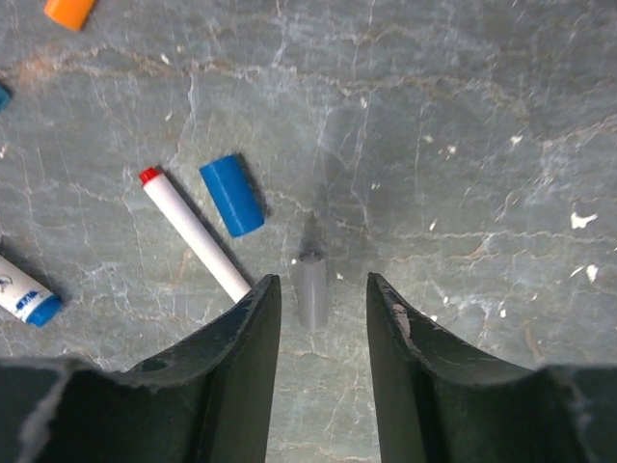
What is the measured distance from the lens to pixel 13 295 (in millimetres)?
177

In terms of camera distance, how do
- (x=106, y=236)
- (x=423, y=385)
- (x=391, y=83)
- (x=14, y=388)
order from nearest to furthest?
1. (x=14, y=388)
2. (x=423, y=385)
3. (x=391, y=83)
4. (x=106, y=236)

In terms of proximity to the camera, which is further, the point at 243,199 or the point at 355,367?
the point at 355,367

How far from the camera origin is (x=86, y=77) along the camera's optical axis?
16.8 centimetres

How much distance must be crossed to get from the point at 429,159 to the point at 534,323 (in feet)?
0.30

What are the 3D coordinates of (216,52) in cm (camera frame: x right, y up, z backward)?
(-3.5, 6.9, -16.3)

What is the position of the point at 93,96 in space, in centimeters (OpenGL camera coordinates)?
(-8.6, 5.4, -16.9)

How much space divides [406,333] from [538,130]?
0.12 metres

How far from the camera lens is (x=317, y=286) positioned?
0.18m

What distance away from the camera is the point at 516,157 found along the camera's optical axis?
0.17 metres

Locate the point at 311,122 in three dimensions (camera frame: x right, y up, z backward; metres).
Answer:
(0.002, 0.043, -0.167)

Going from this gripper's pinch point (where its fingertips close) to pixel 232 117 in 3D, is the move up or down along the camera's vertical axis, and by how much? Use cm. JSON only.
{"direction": "up", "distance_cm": 6.5}

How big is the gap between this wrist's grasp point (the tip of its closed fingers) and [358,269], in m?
0.04

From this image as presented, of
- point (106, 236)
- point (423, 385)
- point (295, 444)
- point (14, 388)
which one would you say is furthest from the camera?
point (295, 444)

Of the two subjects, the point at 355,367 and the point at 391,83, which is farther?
the point at 355,367

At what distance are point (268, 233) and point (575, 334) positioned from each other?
0.15 metres

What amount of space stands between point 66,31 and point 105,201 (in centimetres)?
6.7

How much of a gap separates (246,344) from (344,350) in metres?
0.11

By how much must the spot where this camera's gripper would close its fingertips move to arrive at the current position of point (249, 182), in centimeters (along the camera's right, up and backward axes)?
(-2.9, 3.9, -2.5)

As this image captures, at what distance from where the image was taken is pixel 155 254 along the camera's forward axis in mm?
184

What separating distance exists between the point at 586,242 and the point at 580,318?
0.04 meters

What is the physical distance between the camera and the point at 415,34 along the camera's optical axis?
157 mm

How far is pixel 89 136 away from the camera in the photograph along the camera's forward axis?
0.568 feet

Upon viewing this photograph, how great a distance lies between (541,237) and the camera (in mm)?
174

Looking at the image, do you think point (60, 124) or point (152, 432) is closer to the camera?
point (152, 432)

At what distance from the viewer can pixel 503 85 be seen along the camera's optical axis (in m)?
0.16

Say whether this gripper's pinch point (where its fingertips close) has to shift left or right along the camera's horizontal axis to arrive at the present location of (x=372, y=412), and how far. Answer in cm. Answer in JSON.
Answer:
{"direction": "right", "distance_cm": 2.6}
